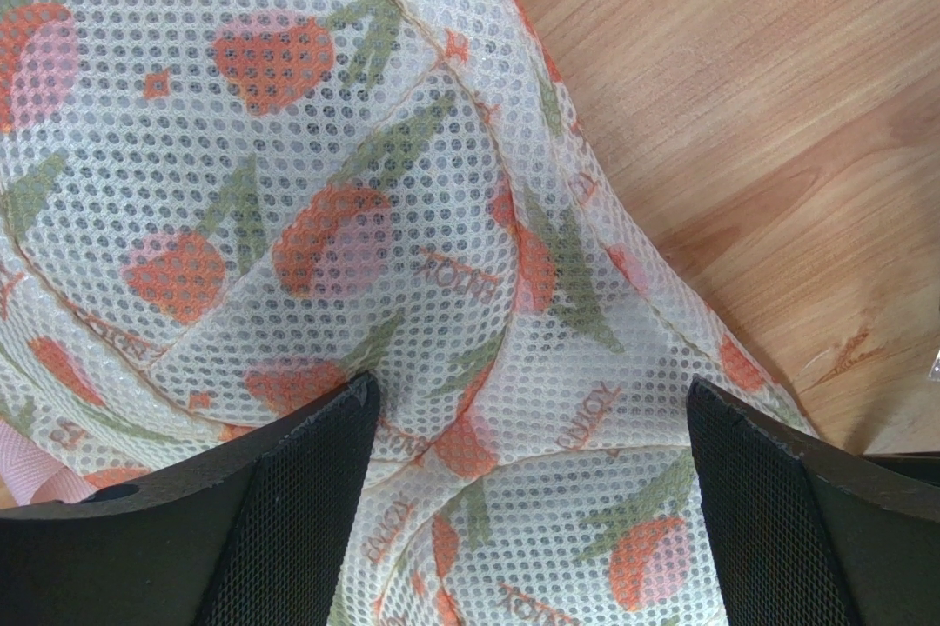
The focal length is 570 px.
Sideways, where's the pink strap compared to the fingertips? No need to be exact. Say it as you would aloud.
Left fifteen centimetres
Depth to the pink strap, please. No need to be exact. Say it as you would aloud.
Seventeen centimetres
